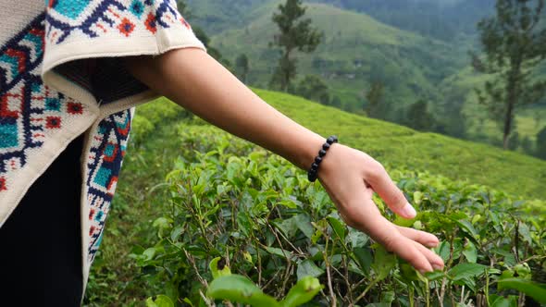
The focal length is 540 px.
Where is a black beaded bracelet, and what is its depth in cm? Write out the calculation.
Position in the image: (319, 158)
Opposite edges: (309, 180), (333, 135)
Apparent size = √((333 − 309)² + (180 − 135)²) = 51 px
True size ≈ 6.3 cm
Depth = focal length × true size ÷ apparent size = 540 × 6.3 ÷ 51 = 66.7 cm
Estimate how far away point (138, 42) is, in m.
0.64
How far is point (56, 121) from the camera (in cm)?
68.0
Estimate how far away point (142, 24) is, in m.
0.65
